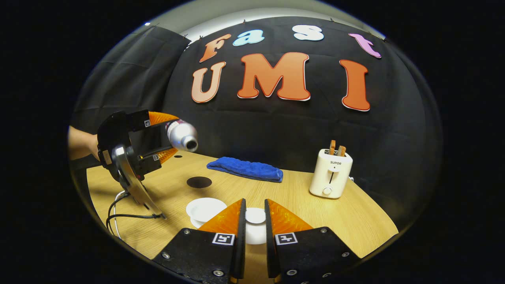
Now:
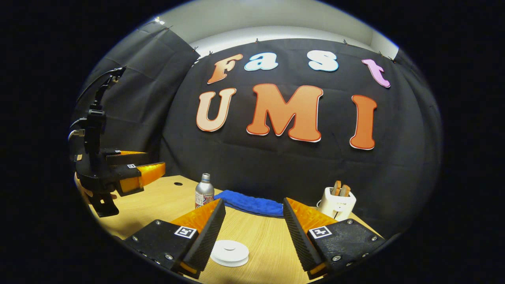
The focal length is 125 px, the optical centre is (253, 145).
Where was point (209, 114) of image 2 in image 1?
[203, 87]
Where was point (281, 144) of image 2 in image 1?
[271, 105]
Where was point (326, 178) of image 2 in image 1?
[321, 140]
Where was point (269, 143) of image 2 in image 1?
[260, 106]
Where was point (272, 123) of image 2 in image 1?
[261, 86]
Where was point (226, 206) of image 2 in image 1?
[220, 172]
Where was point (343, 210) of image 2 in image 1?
[339, 171]
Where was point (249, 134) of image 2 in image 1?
[240, 98]
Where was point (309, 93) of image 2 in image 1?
[295, 58]
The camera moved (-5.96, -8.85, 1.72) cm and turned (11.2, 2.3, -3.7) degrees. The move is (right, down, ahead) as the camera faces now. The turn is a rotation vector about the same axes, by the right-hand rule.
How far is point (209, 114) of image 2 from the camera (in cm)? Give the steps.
Same point in image 1: (203, 87)
Lens distortion: too large to triangulate
Estimated depth ≈ 77.8 cm
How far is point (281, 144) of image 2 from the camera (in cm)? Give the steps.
Same point in image 1: (271, 105)
Lens distortion: too large to triangulate
Estimated depth ≈ 59.7 cm
